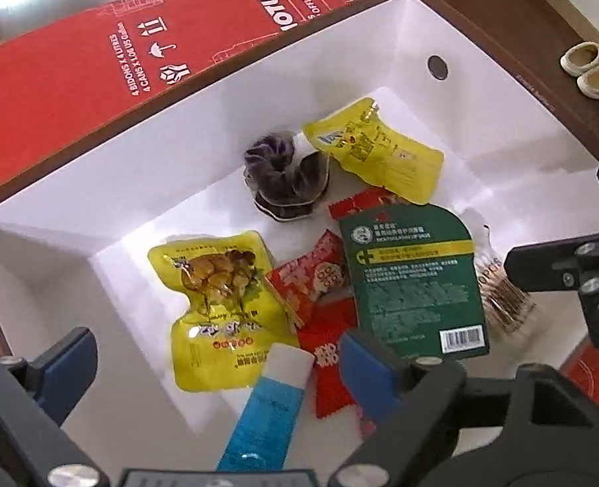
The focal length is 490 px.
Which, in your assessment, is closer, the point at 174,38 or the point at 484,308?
the point at 484,308

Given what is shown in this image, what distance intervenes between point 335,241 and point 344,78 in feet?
0.412

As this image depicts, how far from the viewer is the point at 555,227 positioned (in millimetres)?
327

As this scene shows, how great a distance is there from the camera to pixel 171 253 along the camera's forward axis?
0.304 m

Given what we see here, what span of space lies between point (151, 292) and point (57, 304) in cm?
6.7

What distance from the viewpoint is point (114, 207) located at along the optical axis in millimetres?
297

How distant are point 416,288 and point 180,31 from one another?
0.319 m

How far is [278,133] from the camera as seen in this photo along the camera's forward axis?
342 mm

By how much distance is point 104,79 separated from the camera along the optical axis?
1.304 feet

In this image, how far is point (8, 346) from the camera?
193 mm

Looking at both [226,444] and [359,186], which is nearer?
[226,444]

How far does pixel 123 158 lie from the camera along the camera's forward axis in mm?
267

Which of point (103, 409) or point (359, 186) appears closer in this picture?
point (103, 409)

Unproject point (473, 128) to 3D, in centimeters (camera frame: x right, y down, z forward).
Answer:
(13.3, -8.4, 34.9)

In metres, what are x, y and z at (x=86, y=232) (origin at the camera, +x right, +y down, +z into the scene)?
(-0.137, -0.006, 0.297)

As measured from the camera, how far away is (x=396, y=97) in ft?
1.321

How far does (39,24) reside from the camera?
1358 millimetres

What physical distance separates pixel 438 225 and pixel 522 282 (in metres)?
0.139

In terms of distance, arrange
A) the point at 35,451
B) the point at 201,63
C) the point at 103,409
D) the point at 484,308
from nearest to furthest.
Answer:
the point at 35,451
the point at 103,409
the point at 484,308
the point at 201,63

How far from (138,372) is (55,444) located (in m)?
0.242

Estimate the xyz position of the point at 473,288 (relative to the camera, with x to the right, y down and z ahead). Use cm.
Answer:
(11.4, 3.0, 30.6)

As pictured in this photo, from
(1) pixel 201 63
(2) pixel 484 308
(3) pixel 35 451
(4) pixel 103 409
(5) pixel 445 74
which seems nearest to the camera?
(3) pixel 35 451

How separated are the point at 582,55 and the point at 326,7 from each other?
4.711 feet
